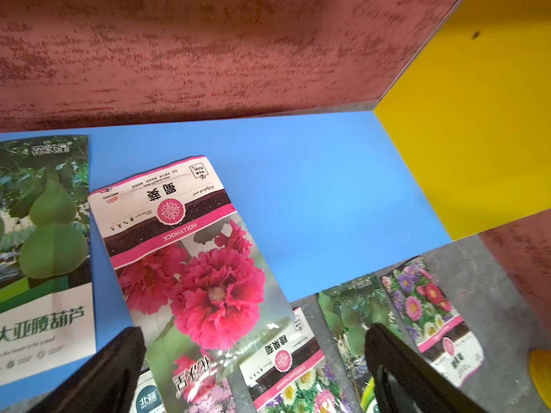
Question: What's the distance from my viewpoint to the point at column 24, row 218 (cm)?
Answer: About 15.9 centimeters

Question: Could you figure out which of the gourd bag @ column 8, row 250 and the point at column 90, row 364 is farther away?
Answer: The gourd bag @ column 8, row 250

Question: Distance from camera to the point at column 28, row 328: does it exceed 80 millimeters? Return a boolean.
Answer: True

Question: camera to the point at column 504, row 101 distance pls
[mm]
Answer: About 241 millimeters

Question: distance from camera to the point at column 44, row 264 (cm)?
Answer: About 15.3 centimeters

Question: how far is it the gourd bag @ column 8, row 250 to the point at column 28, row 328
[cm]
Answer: About 5.6 centimeters

